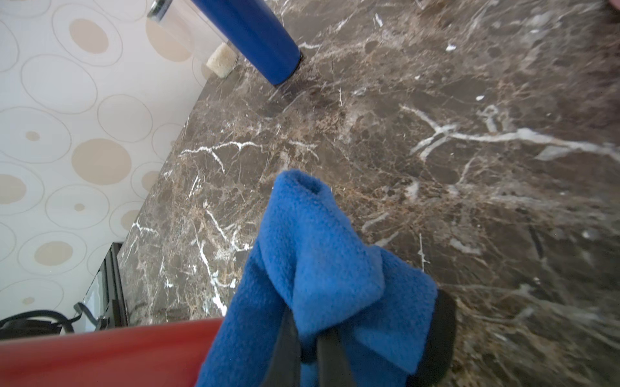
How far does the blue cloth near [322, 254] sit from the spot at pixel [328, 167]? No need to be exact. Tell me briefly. I get 6 inches.
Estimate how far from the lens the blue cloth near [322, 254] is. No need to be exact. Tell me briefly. Around 3 inches.
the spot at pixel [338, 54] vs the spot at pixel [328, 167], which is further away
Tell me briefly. The spot at pixel [338, 54] is the farther one.
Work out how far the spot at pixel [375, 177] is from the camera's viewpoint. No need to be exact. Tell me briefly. Roughly 7 inches from the viewpoint.
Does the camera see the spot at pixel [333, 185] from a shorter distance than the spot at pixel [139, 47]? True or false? true
